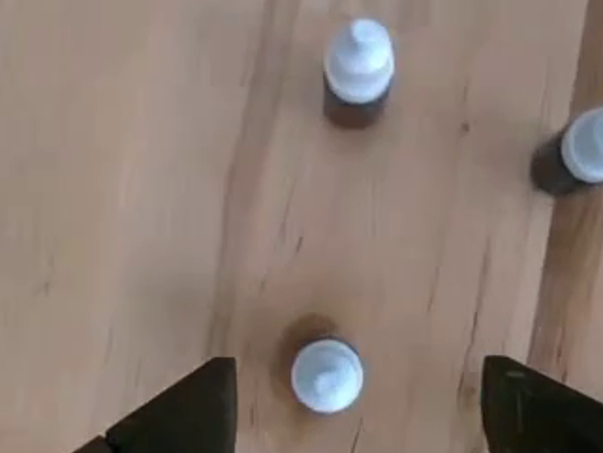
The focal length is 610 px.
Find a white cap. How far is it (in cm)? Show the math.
Position in the image: (325, 371)
Endpoints: (295, 392), (360, 359)
Size in the image = sqrt((360 - 295)^2 + (392 - 359)^2) = 73 px
Physical size: about 1.8 cm
Depth = focal length * physical size / size in the image = 610 * 1.8 / 73 = 15.0 cm
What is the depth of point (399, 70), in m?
0.190
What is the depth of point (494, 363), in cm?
10.3
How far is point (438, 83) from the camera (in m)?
0.189
